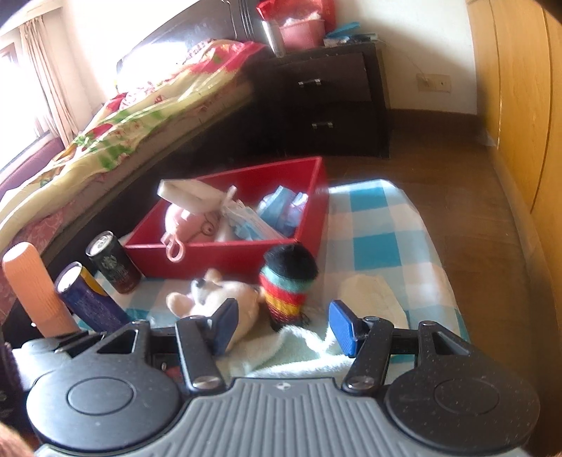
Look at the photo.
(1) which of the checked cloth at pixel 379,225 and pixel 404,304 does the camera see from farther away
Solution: the checked cloth at pixel 379,225
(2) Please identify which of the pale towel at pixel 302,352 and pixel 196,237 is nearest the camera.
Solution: the pale towel at pixel 302,352
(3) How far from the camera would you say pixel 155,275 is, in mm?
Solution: about 356mm
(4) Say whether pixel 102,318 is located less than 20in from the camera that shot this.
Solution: yes
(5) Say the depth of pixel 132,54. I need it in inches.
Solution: about 53.0in
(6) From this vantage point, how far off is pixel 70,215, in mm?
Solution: about 458mm
